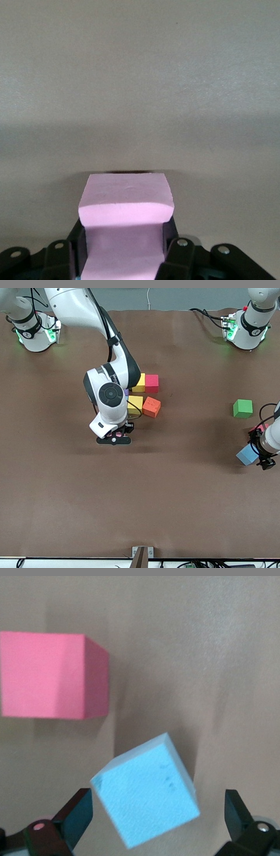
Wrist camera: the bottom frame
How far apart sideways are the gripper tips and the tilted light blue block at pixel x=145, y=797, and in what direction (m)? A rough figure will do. Left: 0.01 metres.
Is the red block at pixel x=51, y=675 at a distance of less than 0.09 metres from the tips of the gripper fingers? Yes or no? No.
